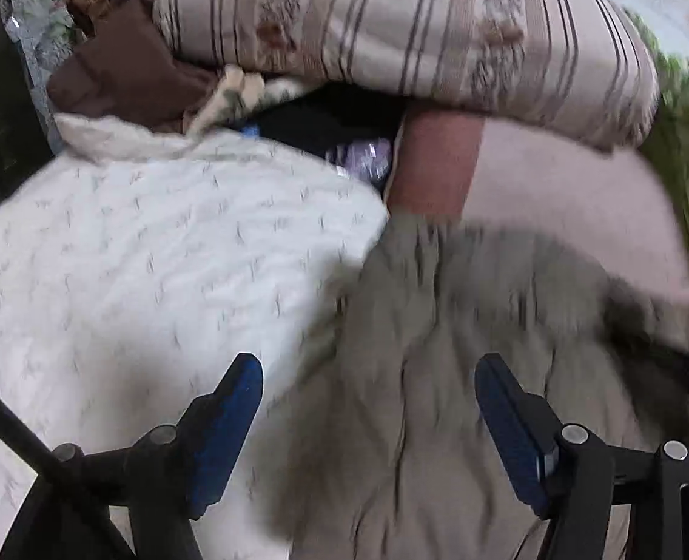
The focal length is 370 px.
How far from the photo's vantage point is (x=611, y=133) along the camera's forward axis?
0.41 meters

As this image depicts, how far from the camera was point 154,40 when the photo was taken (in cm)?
40.1

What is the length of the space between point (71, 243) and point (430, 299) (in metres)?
0.39

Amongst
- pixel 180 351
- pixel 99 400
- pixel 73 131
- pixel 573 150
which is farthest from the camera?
pixel 573 150

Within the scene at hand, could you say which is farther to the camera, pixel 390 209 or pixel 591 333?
pixel 390 209

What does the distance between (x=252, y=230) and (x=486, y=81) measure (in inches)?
13.59

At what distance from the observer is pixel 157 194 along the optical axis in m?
0.42

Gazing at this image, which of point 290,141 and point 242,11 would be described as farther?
point 290,141

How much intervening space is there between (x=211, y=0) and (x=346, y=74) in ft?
0.75

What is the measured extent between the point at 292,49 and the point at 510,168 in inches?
13.42

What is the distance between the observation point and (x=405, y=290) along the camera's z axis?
0.932 ft

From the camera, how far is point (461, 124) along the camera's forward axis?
18.38 inches

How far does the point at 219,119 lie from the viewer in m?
0.47

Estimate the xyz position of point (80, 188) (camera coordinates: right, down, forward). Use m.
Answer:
(-0.351, -0.114, 0.395)

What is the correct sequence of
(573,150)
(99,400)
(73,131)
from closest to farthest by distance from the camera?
1. (99,400)
2. (73,131)
3. (573,150)

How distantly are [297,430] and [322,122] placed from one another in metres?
0.44

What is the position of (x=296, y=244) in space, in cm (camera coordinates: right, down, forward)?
(-5.4, -4.0, 41.6)

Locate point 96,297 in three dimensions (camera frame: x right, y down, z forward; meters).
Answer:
(-0.245, 0.020, 0.310)

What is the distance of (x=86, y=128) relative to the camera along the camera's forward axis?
386 millimetres

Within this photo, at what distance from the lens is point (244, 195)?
445 millimetres

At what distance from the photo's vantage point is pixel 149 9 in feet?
1.32

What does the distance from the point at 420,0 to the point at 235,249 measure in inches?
15.21

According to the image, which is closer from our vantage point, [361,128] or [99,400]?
[99,400]
